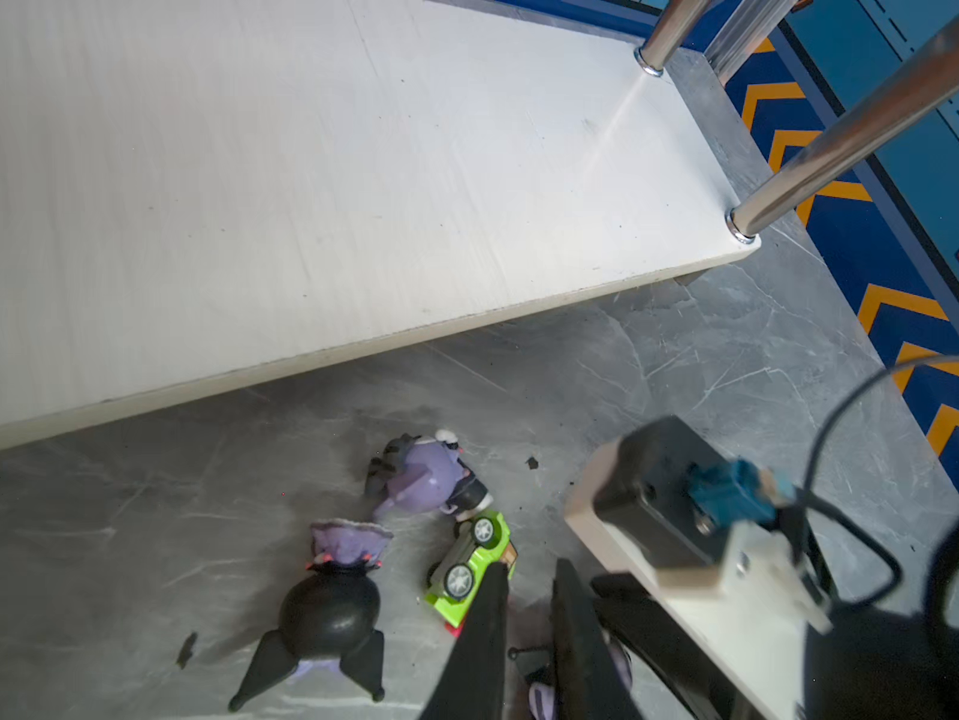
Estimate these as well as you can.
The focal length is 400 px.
The axial distance from the jaws to the green car is three inches.
Horizontally, the green car is offset from the gripper to the left.
